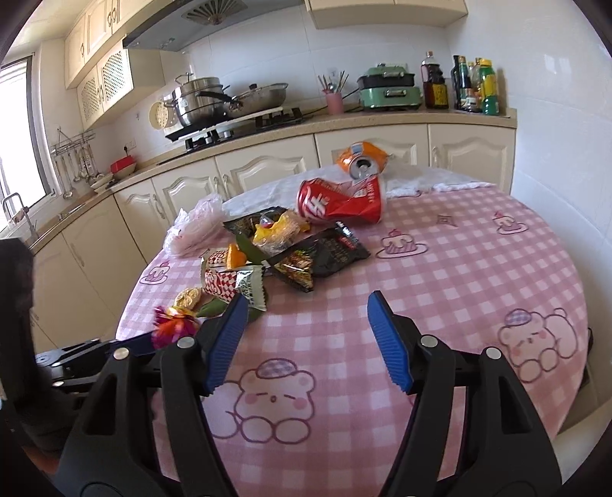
[request] In this picture, how far from the camera is point (467, 254)? No need to be exact. Spell it out.
[reply] twenty centimetres
[request] what depth is point (196, 109) at
No need to be exact. Spell it out.
[reply] ninety-nine centimetres
[request] Camera-to-point (414, 318) range? No need to be exact. Spell it out.
[reply] fifteen centimetres
[request] Can you measure point (139, 344) to point (196, 109)? No need to be exact. Spell it out.
[reply] one hundred twenty-one centimetres
